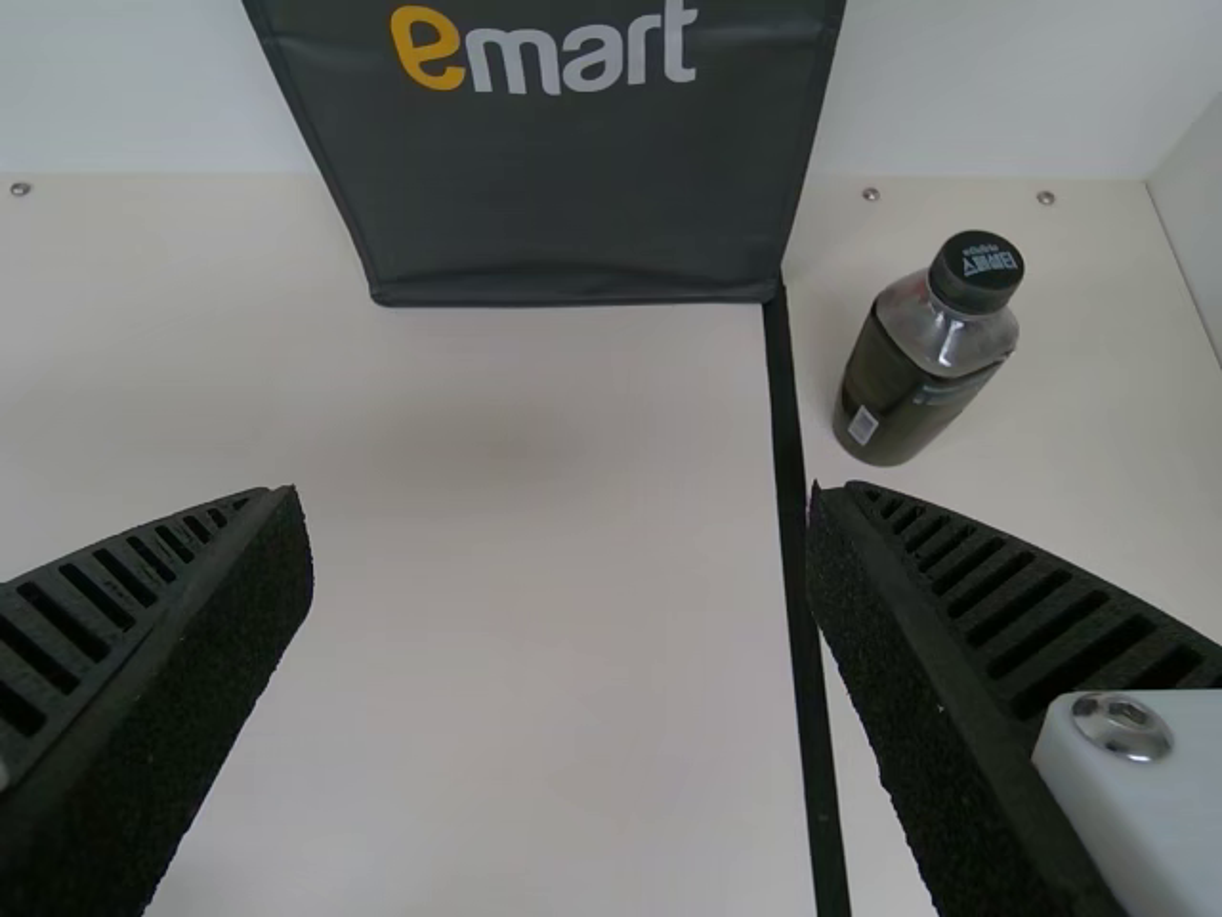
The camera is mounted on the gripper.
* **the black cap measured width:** 39mm
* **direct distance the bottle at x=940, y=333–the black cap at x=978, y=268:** 38mm
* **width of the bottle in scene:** 72mm
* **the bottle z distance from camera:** 380mm
